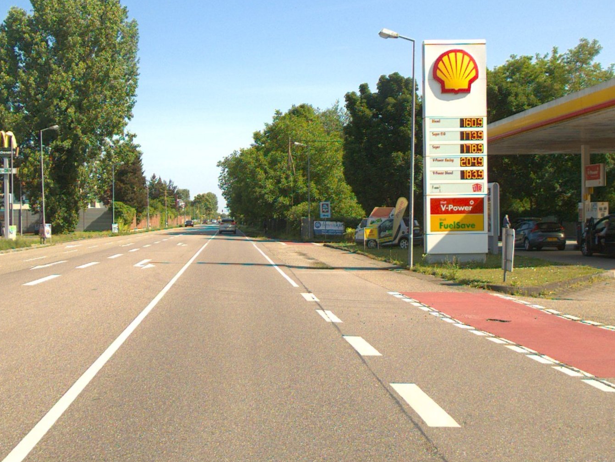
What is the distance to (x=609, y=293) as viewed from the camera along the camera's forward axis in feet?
58.0

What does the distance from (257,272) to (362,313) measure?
9296 mm

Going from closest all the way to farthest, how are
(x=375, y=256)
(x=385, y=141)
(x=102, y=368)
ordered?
(x=102, y=368)
(x=375, y=256)
(x=385, y=141)

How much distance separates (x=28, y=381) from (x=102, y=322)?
13.1 ft

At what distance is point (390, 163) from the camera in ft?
173

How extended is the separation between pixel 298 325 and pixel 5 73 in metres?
72.6

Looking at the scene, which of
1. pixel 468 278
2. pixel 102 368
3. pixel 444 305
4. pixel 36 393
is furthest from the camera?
pixel 468 278

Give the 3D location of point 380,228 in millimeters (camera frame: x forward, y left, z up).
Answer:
(36462, -3570, 137)

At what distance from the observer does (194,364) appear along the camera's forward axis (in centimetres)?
764

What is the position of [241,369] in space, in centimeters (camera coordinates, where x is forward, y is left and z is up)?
(747, 67, -134)

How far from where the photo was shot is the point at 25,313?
11.5 metres

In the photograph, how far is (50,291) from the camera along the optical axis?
14.9m

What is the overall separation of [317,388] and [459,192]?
18683mm

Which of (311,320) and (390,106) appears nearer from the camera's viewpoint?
(311,320)

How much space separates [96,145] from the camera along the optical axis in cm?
7630

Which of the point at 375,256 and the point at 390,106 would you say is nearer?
the point at 375,256

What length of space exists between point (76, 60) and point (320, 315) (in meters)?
70.6

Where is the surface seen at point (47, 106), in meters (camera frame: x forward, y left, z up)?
(73.39, 26.27, 11.97)

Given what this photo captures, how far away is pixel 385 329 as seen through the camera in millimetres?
10673

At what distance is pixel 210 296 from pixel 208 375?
24.7 ft

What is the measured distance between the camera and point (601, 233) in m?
29.0

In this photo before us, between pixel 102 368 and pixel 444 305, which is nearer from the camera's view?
pixel 102 368

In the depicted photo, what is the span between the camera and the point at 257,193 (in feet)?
232
